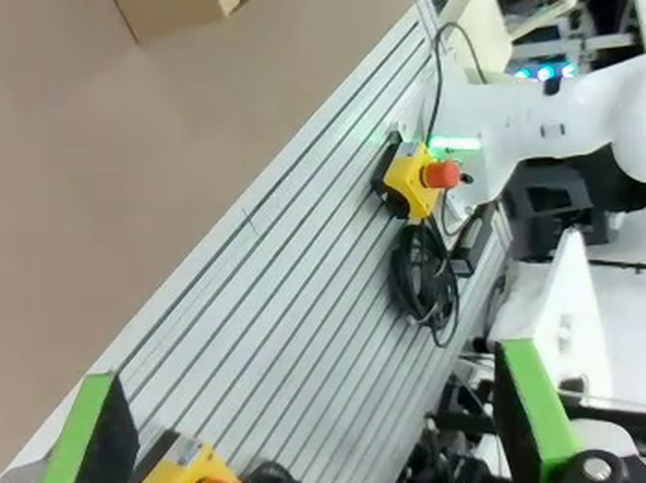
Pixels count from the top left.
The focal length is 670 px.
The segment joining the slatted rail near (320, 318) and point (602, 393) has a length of 106.3 cm.
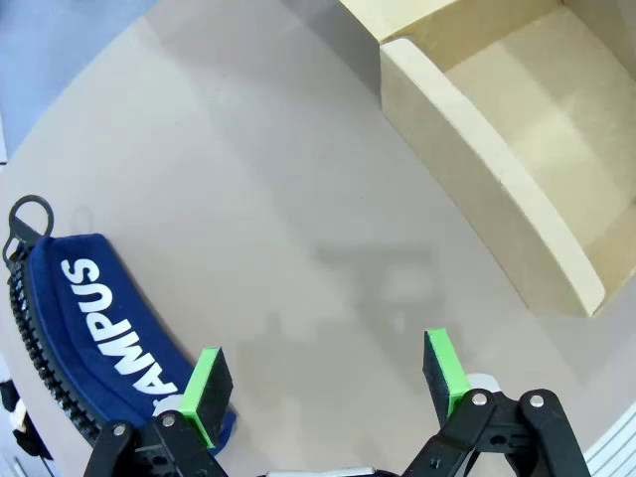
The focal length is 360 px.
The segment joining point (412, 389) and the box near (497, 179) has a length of 15.3 cm.
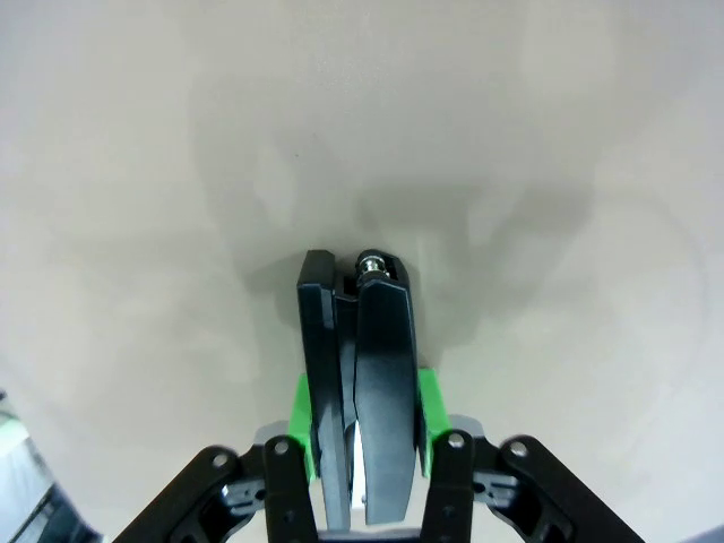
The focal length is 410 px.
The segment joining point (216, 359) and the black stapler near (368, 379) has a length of 7.9 cm.
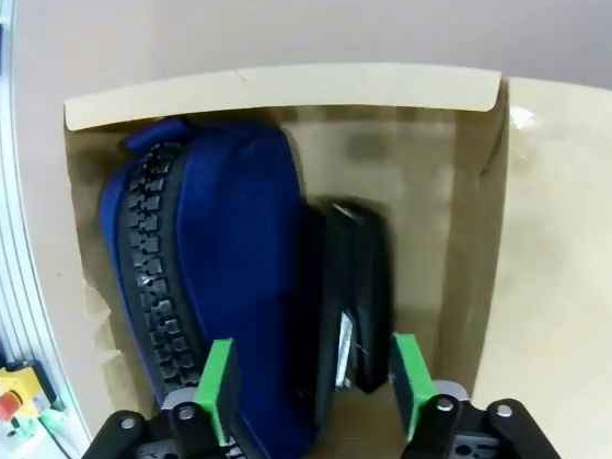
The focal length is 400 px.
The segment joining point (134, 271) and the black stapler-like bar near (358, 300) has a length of 10.8 cm.
